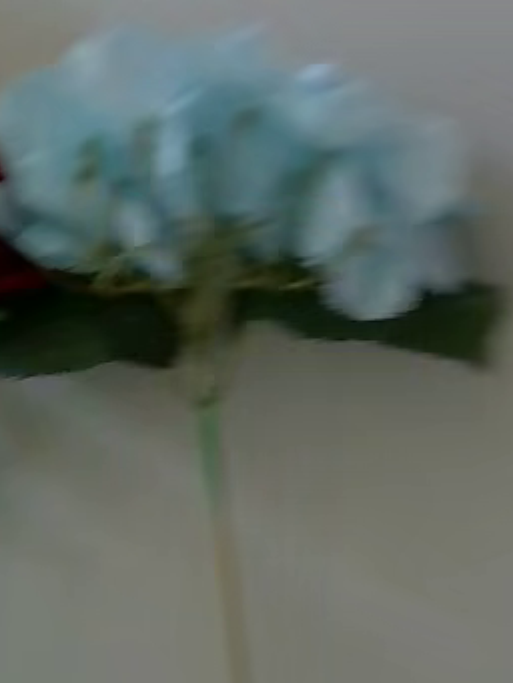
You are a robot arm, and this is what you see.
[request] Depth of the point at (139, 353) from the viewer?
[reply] 11 inches
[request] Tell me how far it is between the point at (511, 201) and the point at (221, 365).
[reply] 5 inches
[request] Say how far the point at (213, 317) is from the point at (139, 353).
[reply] 1 inch
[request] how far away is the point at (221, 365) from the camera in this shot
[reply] 11 inches
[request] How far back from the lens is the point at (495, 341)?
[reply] 10 inches
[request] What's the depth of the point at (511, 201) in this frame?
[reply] 10 inches
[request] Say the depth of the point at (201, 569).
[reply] 11 inches
